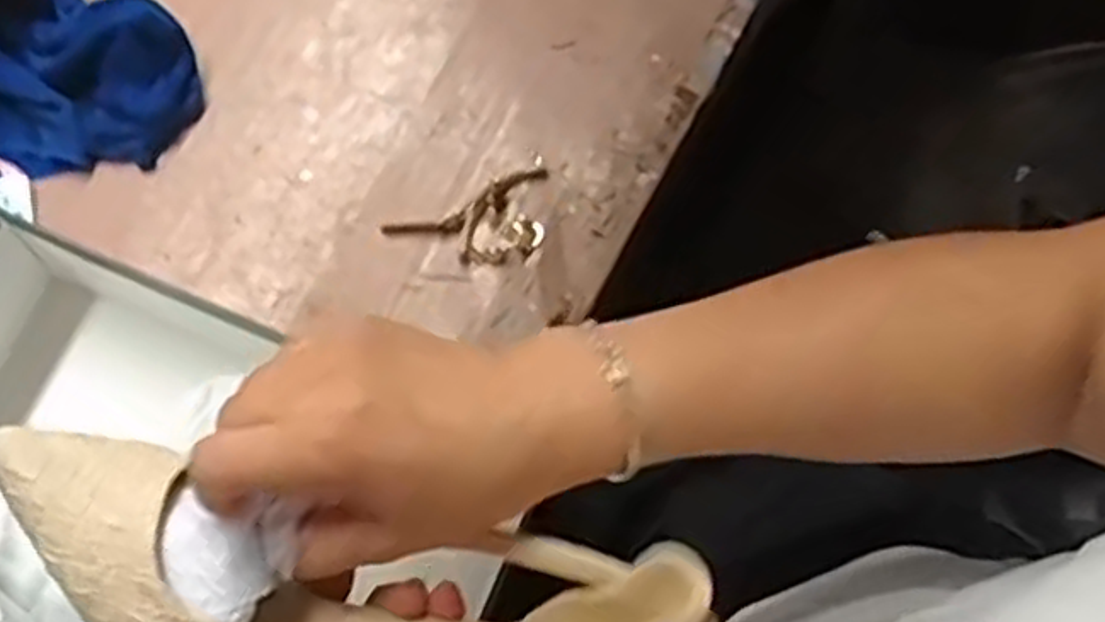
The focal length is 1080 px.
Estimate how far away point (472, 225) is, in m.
0.588
